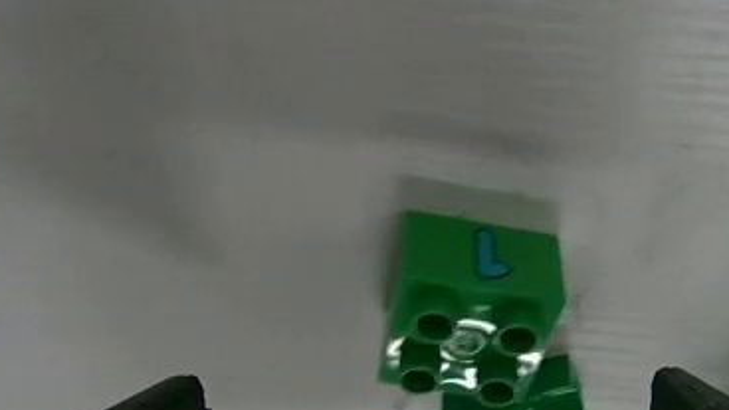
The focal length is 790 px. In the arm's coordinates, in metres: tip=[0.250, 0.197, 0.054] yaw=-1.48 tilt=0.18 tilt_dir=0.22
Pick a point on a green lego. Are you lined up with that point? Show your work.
Green lego: at (478, 292)
Going straight down, the gripper lands at: (427, 367)
Error right in the image ≈ 0.011 m
Error up in the image ≈ 0.017 m
Image right, in the arm's axes = (cos(yaw), sin(yaw)) = (cos(-1.48), sin(-1.48)) = (0.091, -0.996)
Image up, in the arm's axes = (-sin(yaw), cos(yaw)) = (0.996, 0.091)
Move = error right · image right + error up · image up = 0.011 · (0.091, -0.996) + 0.017 · (0.996, 0.091) = (0.018, -0.009) m
Goal = tip + move = (0.250, 0.197) + (0.018, -0.009) = (0.268, 0.188) m
Distance to move = √(0.018² + (-0.009)²) = 0.02012 m
Lined up (within 0.02 m)? 0.02012 ≥ 0.02, so no
